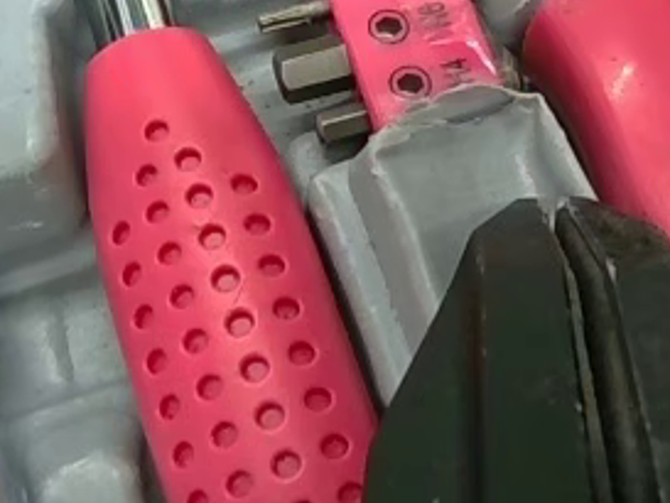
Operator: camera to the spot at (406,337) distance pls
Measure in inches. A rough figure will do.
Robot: The depth is 4 in.
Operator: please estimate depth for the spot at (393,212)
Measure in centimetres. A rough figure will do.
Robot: 10 cm.
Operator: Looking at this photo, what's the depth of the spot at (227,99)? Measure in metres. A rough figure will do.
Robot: That's 0.11 m.
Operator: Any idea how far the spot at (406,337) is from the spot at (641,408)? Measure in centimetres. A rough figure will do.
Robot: I get 4 cm.
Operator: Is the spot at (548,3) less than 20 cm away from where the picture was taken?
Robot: Yes.
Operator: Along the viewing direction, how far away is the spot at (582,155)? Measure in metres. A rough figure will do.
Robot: The spot at (582,155) sits about 0.11 m away.
